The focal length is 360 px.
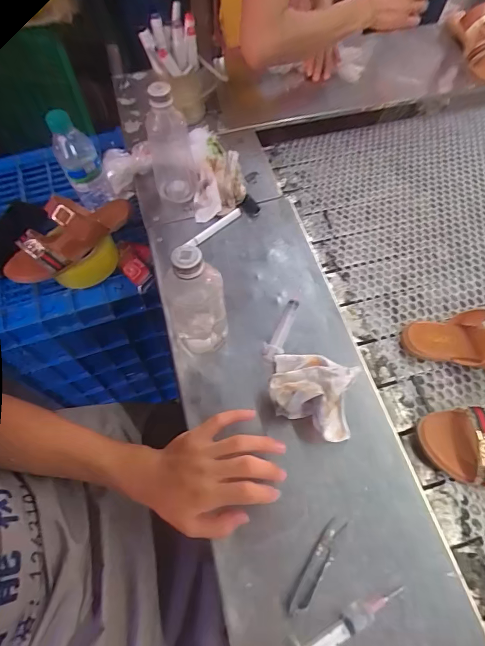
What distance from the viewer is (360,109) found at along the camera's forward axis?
0.742m

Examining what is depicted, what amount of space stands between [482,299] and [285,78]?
2.022 feet

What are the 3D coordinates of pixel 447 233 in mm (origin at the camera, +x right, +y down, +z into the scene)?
(353, -153, 628)

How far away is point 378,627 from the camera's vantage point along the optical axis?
1.177 ft

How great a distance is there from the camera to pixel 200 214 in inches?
23.82

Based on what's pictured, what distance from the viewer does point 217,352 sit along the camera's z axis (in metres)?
0.494

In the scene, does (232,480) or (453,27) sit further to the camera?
(453,27)

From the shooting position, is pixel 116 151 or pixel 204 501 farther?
pixel 116 151

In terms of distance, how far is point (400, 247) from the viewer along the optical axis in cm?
61.5

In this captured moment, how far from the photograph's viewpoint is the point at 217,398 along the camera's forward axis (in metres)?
0.473

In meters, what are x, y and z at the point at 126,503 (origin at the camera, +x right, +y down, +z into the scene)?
(-0.153, 0.239, 0.481)

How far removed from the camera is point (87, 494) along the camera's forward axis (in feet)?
1.496

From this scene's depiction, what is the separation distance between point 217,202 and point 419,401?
42.9 centimetres

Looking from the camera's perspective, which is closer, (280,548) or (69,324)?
(280,548)

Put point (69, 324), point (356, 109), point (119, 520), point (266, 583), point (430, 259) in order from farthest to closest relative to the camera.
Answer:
point (356, 109), point (69, 324), point (430, 259), point (119, 520), point (266, 583)

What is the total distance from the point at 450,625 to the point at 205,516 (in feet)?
0.874

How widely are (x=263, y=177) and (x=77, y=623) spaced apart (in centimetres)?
67.7

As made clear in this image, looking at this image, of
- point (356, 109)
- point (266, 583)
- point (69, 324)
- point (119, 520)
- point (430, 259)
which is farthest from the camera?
point (356, 109)

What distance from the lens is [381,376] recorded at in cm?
50.9

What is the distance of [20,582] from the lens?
376 millimetres

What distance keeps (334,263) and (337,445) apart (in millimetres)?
297

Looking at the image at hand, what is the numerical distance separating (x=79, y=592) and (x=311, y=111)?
0.855 metres

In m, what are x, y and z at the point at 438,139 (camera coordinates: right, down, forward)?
(0.400, -0.376, 0.746)
